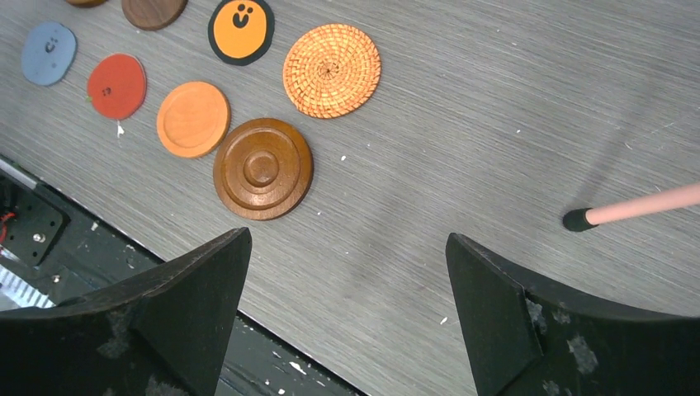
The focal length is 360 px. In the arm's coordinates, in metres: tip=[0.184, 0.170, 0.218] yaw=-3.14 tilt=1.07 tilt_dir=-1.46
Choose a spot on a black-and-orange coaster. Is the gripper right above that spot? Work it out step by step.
Black-and-orange coaster: pixel (241, 22)
Where the gripper would land: (390, 253)
Offset right in the image: about -0.167 m
Offset up in the image: about 0.265 m
Image right, in the arm's axes = (cos(yaw), sin(yaw)) = (cos(-3.14), sin(-3.14)) = (-1.000, -0.002)
Image up, in the arm's axes = (-sin(yaw), cos(yaw)) = (0.002, -1.000)
Move = offset right * image right + offset up * image up = -0.167 * (-1.000, -0.002) + 0.265 * (0.002, -1.000) = (0.168, -0.265) m
Goal = tip + move = (0.184, 0.170) + (0.168, -0.265) = (0.352, -0.095) m
Distance to move = sqrt(0.168^2 + (-0.265)^2) = 0.314 m
Lined up (within 0.02 m)? 0.314 >= 0.02, so no
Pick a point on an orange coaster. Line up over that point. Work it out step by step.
Orange coaster: pixel (193, 120)
Where the gripper would land: (390, 253)
Offset right in the image: about -0.218 m
Offset up in the image: about 0.149 m
Image right, in the arm's axes = (cos(yaw), sin(yaw)) = (cos(-3.14), sin(-3.14)) = (-1.000, -0.002)
Image up, in the arm's axes = (-sin(yaw), cos(yaw)) = (0.002, -1.000)
Move = offset right * image right + offset up * image up = -0.218 * (-1.000, -0.002) + 0.149 * (0.002, -1.000) = (0.218, -0.149) m
Goal = tip + move = (0.184, 0.170) + (0.218, -0.149) = (0.402, 0.021) m
Distance to move = sqrt(0.218^2 + (-0.149)^2) = 0.264 m
Lined up to begin with (within 0.02 m)? 0.264 >= 0.02, so no
